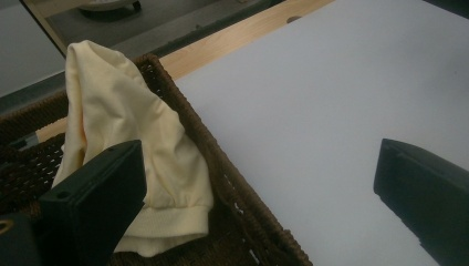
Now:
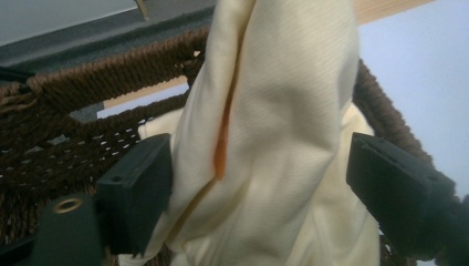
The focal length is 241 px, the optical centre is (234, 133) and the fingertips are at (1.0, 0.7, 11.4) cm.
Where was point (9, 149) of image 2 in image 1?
out of view
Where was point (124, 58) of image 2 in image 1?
[39, 103]
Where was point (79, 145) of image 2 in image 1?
[20, 168]
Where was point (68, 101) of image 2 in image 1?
[7, 135]
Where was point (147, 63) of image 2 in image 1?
[55, 104]
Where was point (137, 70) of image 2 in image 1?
[50, 109]
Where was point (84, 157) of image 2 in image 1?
[26, 179]
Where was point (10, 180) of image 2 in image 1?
out of view
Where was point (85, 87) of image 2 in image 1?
[17, 124]
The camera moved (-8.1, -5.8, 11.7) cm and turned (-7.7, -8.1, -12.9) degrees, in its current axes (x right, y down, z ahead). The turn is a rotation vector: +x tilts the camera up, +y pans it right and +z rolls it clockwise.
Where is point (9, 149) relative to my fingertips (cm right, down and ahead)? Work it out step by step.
Match in image 1: out of view, so can't triangulate
Depth ≈ 15.8 cm
Right of the camera ≈ -14.9 cm
Down from the camera ≈ 1.1 cm
Offset = (right, down, depth) − fingertips = (-14.9, 1.1, 15.8) − (1.0, 0.7, 11.4) = (-15.9, 0.4, 4.4) cm
Between the fingers? no
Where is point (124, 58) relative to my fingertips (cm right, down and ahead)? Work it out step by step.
Match in image 1: (39, 103)
Lens distortion: small
Corrected for the turn = (39, 103) rotated by (7.7, 8.1, 12.9) degrees = (98, 37)
Parallax in x = 98 − 124 = -26 px
Pixels from centre = 98 − 234 = -136 px
Depth = (focal length × move right − pixels from centre × move ahead) ÷ parallax = (241 × (-8.1) − (-136) × 11.7) ÷ (-26) = (-1952.1 − (-1591.2)) ÷ (-26) = -360.9 ÷ (-26) = 13.9 cm
Right of the camera = (x − centre x) × depth ÷ focal length = (124 − 234) × 13.9 ÷ 241 = -6.3 cm
Down from the camera = (y − centre y) × depth ÷ focal length = (58 − 133) × 13.9 ÷ 241 = -4.3 cm
Offset = (right, down, depth) − fingertips = (-6.3, -4.3, 13.9) − (1.0, 0.7, 11.4) = (-7.3, -5.0, 2.5) cm
Between the fingers? no
